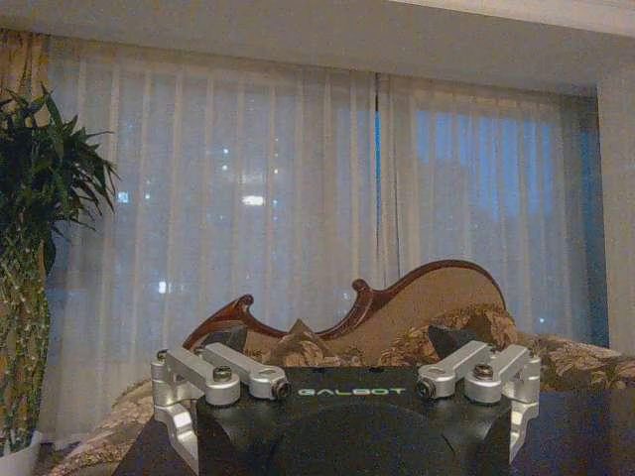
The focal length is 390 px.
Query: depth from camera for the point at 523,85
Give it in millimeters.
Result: approximately 2648 mm
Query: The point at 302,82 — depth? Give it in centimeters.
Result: approximately 264.2 cm
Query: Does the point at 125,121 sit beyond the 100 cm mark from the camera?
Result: yes
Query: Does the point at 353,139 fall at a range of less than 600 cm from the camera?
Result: yes
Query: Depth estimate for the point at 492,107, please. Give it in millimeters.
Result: approximately 2958 mm
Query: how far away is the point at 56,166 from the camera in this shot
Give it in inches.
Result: approximately 62.8 in
